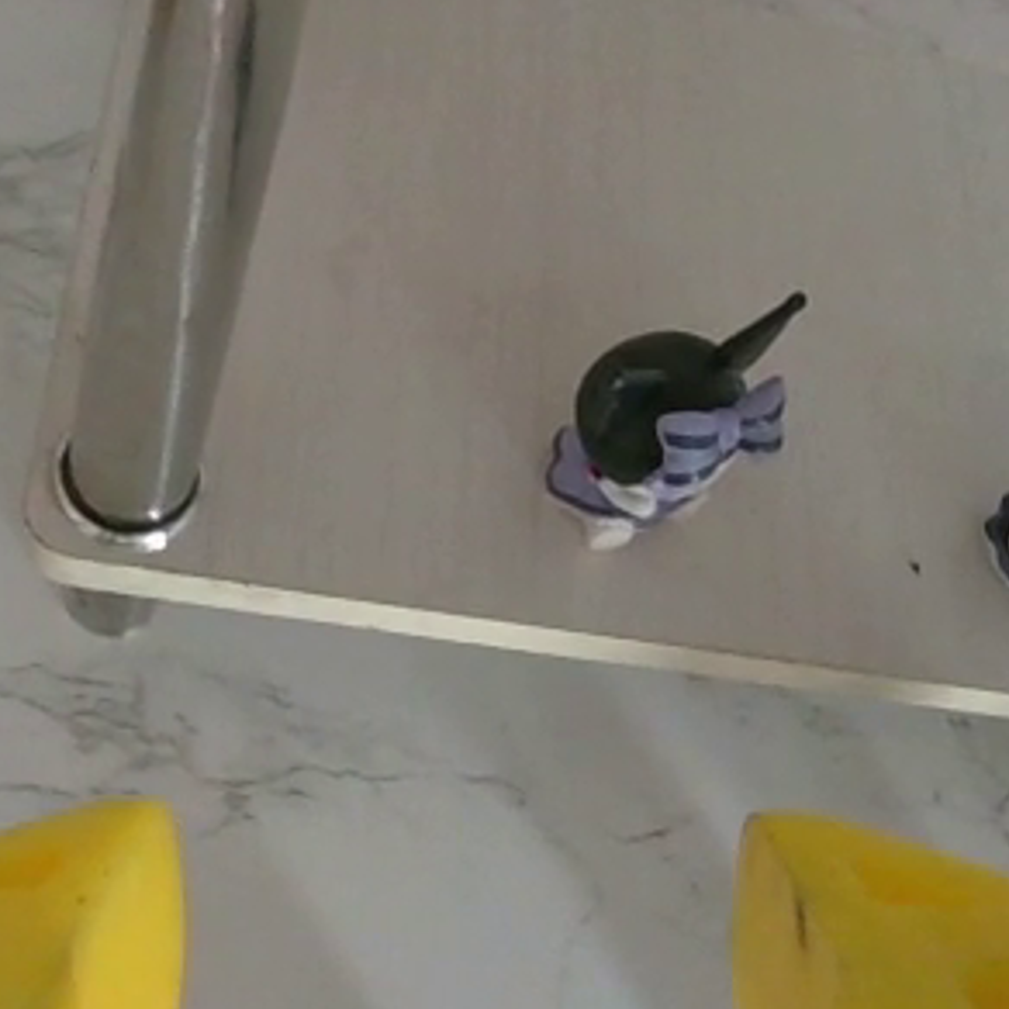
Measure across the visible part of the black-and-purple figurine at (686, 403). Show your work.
Actual size ≈ 5.5 cm
Edge pixels: (555, 493), (769, 348)
Apparent size = sqrt((769 - 555)^2 + (493 - 348)^2) = 258 px
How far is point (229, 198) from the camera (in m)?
0.180
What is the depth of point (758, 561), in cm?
30.8
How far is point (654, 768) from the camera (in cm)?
35.0
